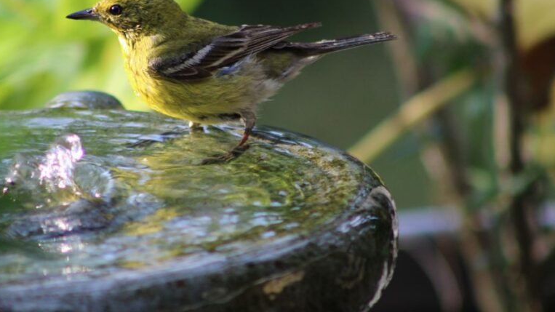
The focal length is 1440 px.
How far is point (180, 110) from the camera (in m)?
0.538
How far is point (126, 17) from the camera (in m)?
0.577
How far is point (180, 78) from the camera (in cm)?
55.7
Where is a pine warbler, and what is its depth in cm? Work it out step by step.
Location: (204, 57)
Edges: (66, 16), (392, 38)
Span in pixels = sqrt((392 - 66)^2 + (38 - 16)^2) = 327 px
True span ≈ 13.0 cm
Distance = focal length * true span / span in pixels = 1440 * 13.0 / 327 = 57.2 cm
